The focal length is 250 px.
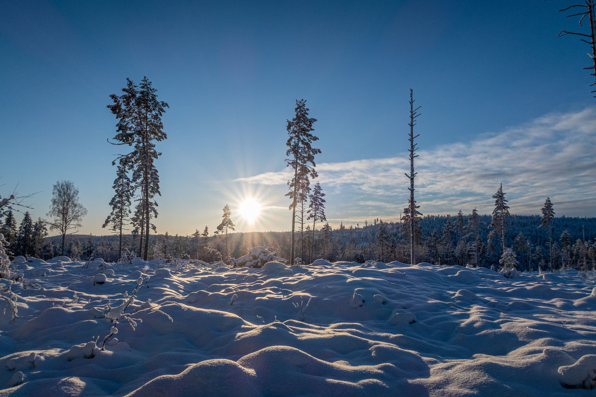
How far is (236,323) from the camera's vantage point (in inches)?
171

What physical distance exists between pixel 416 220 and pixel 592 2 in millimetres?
15790

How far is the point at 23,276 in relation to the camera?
7274mm

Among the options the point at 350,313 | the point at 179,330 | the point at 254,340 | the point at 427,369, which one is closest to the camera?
the point at 427,369

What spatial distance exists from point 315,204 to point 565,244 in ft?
244

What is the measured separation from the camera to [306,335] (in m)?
3.88

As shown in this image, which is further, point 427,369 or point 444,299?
point 444,299

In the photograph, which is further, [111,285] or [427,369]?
[111,285]

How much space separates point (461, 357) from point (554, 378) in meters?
0.98

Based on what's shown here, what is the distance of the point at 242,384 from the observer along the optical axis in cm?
232

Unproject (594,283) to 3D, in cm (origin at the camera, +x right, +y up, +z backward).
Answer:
(1076, -310, -899)

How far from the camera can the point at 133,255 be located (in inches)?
639

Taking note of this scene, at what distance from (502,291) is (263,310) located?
20.7ft

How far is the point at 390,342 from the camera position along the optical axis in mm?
3716

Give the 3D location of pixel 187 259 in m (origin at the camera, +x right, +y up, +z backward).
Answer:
(-6.35, -3.56, -14.39)

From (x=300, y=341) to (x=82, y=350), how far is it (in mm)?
2768

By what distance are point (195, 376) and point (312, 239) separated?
127 feet

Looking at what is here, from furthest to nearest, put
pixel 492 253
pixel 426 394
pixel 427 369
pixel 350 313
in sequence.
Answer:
pixel 492 253
pixel 350 313
pixel 427 369
pixel 426 394

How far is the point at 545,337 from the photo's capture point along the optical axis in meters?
3.53

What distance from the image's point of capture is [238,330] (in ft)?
13.5

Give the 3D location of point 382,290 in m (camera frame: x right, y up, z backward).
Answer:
(2.07, -2.26, -6.08)

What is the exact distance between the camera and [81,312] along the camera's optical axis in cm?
481

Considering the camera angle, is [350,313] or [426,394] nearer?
[426,394]
